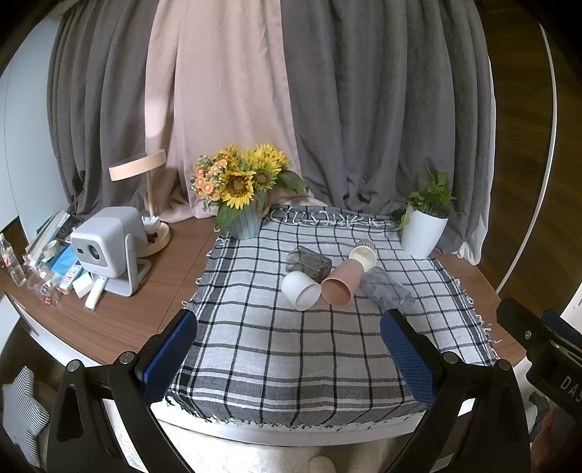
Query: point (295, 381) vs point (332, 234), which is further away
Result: point (332, 234)
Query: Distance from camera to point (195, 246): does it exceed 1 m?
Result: no
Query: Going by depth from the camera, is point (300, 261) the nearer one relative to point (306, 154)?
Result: yes
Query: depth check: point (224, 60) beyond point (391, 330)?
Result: yes
